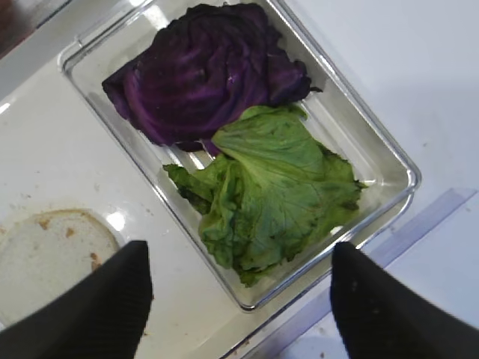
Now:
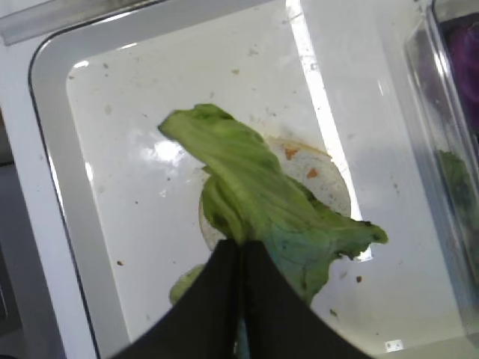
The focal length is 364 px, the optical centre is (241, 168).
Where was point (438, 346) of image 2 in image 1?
[235, 323]
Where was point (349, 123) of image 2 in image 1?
[92, 176]
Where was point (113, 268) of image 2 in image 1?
out of view
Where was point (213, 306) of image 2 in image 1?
on the gripper
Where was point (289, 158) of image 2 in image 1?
[45, 228]
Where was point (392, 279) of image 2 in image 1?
[177, 285]
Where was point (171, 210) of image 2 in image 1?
out of view
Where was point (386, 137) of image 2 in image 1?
[124, 175]
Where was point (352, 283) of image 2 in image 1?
hidden
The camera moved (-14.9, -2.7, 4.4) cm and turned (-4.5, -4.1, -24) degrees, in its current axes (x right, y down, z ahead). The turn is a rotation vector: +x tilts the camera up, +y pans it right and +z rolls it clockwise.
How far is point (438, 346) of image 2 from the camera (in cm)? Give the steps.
Match in image 1: (235, 323)
Lens distortion: small
Without the rotation = (235, 323) rotated by (4.5, 4.1, 24) degrees = (205, 281)
Parallax in x = 205 - 438 = -233 px
Pixels from centre = 205 - 241 = -36 px
Depth = (focal length * move right - pixels from centre * move ahead) / parallax = (364 * (-14.9) - (-36) * 4.4) / (-233) = (-5423.6 - (-158.4)) / (-233) = -5265.2 / (-233) = 22.6 cm
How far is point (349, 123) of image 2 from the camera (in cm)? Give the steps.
Match in image 1: (92, 176)
Lens distortion: small
Without the rotation = (92, 176) rotated by (4.5, 4.1, 24) degrees = (135, 93)
Parallax in x = 135 - 349 = -214 px
Pixels from centre = 135 - 241 = -106 px
Depth = (focal length * move right - pixels from centre * move ahead) / parallax = (364 * (-14.9) - (-106) * 4.4) / (-214) = (-5423.6 - (-466.4)) / (-214) = -4957.2 / (-214) = 23.2 cm
